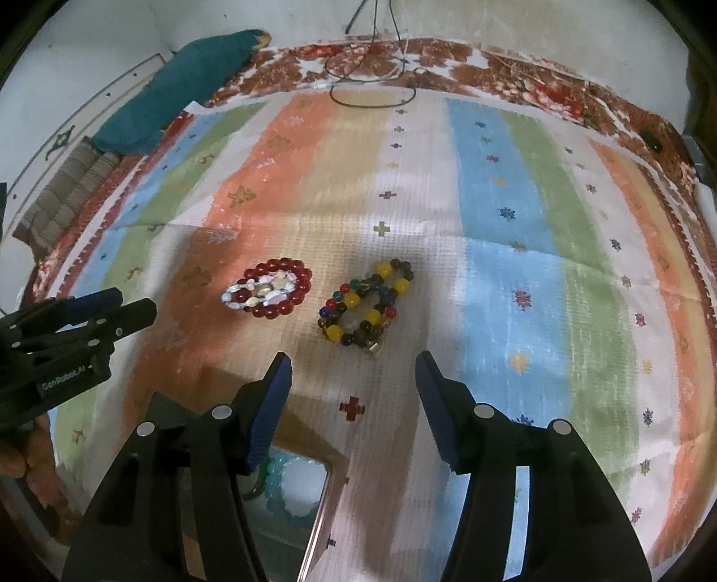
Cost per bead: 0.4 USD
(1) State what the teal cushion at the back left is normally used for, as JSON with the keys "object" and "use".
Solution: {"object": "teal cushion", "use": "resting or leaning on for comfort"}
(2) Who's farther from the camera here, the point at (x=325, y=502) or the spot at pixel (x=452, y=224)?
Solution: The spot at pixel (x=452, y=224).
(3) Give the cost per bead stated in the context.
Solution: 0.4 USD
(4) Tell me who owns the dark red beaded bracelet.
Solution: The photo can't show who owns the dark red beaded bracelet.
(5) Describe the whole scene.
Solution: Beaded bracelets lie on a cloth with broad stripes of orange, white, blue and green, dotted with small star and cross motifs. Black gripper jaws reach in from the bottom, near a shiny-rimmed container, and another black device is at the left. Patterned reddish fabric, a cushion and a loop of dark cable are towards the back, by a pale wall.
